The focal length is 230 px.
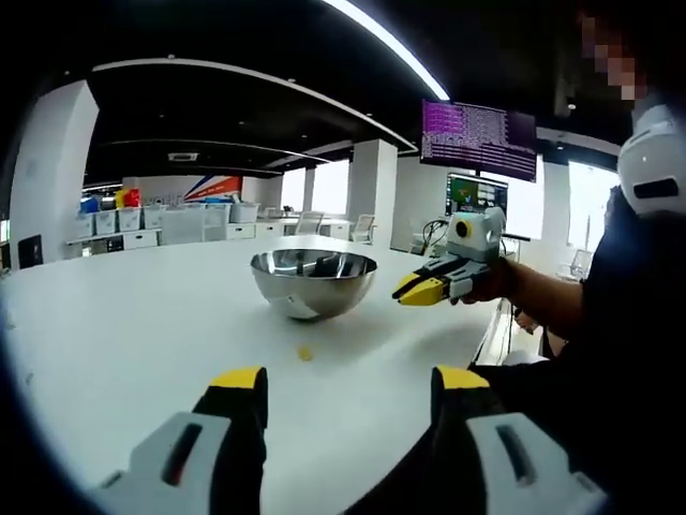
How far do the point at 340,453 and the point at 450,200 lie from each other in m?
1.075

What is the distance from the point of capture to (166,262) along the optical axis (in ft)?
1.850

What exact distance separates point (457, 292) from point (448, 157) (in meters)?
0.922

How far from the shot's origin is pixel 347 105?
9.786ft

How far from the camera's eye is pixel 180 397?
13.9cm

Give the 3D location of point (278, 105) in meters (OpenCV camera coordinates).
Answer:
(-1.217, -2.624, 3.004)

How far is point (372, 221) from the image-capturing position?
392.3 centimetres

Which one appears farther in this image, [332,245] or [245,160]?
[245,160]

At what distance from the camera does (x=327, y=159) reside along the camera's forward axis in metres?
5.420

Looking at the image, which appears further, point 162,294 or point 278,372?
point 162,294

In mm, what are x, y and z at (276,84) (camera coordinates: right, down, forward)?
(-1061, -2526, 2355)

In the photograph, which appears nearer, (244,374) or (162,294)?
(244,374)

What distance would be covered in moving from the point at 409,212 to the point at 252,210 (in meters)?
3.614

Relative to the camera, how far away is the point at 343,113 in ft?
11.147

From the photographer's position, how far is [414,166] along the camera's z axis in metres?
4.839

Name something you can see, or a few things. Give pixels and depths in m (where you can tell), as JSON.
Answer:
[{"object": "white table", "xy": [129, 322]}, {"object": "stainless steel bowl", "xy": [313, 281], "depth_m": 0.261}]

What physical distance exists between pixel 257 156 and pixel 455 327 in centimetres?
649.3

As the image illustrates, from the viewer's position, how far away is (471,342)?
0.957 feet
